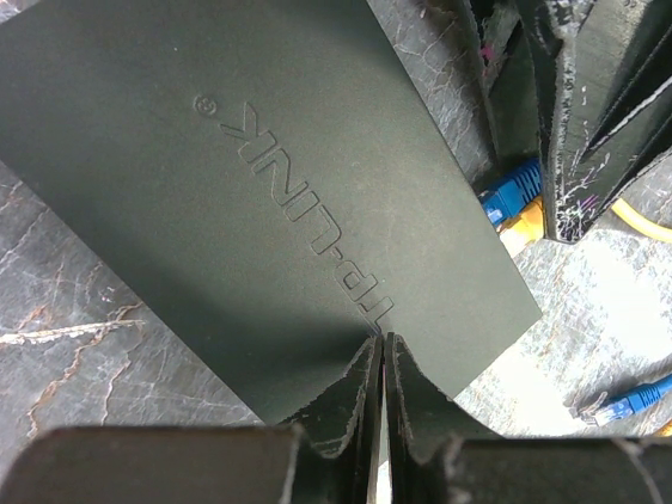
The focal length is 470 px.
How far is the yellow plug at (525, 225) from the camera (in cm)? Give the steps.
Real size ≈ 1.2 cm
Edges: (518, 215), (535, 240)
Apparent size = √((535 − 518)² + (240 − 215)²) = 30 px
Depth = focal length × real size / apparent size = 470 × 1.2 / 30 = 18.8 cm
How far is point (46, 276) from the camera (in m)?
0.135
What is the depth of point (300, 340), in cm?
14.3
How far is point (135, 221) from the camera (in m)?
0.119
